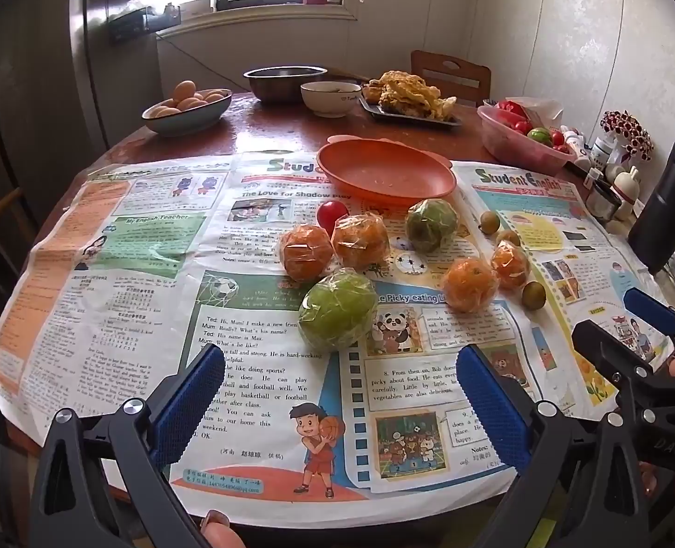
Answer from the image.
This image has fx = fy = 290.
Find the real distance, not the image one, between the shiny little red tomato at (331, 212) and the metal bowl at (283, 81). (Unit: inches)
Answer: 16.4 in
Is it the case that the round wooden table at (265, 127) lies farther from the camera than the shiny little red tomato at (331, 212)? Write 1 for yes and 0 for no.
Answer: 1
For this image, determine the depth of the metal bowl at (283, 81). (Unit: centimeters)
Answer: 47.0 cm
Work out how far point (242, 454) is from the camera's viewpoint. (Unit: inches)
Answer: 5.0 in
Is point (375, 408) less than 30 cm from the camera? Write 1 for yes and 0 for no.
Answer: 1
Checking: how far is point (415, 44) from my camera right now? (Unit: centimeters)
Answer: 103.4 cm
